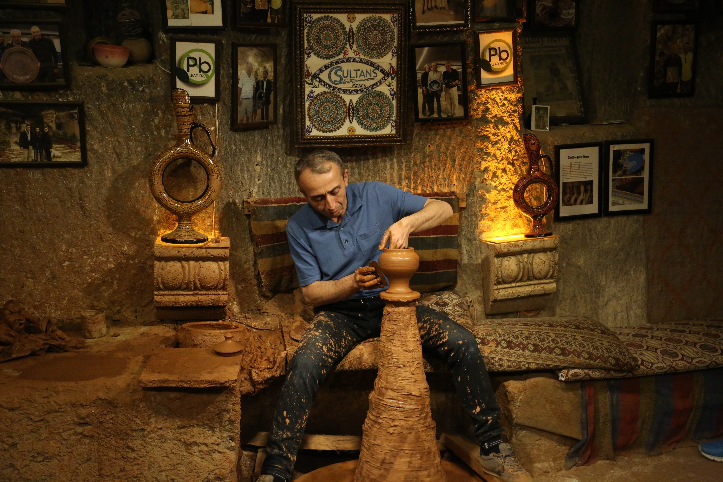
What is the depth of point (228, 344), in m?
3.090
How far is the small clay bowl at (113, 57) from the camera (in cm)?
351.8
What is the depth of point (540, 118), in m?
4.137
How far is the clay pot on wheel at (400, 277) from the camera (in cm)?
255.3
